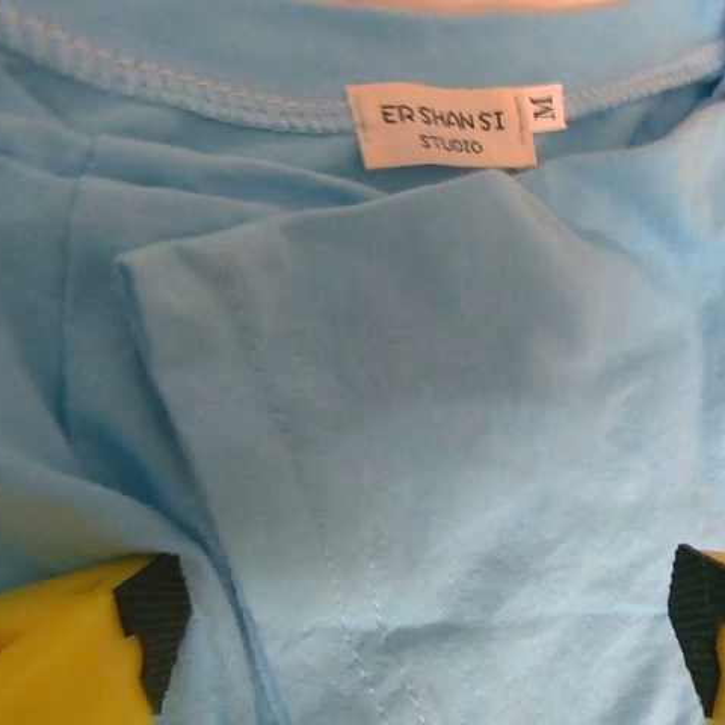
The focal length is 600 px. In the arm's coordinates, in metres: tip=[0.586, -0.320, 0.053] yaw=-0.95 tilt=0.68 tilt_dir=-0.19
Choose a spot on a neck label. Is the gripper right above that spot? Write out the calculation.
Neck label: pixel (450, 124)
Where the gripper would land: (366, 547)
Offset right in the picture ~ 0.021 m
Offset up in the picture ~ 0.083 m
Picture right, in the arm's axes = (cos(yaw), sin(yaw)) = (cos(-0.95), sin(-0.95)) = (0.582, -0.813)
Picture up, in the arm's axes = (-sin(yaw), cos(yaw)) = (0.813, 0.582)
Move = offset right * picture right + offset up * picture up = 0.021 * (0.582, -0.813) + 0.083 * (0.813, 0.582) = (0.080, 0.031) m
Target = tip + move = (0.586, -0.320) + (0.080, 0.031) = (0.666, -0.289) m
Distance to move = sqrt(0.080**2 + 0.031**2) = 0.086 m
Lined up (within 0.02 m)? 0.086 >= 0.02, so no
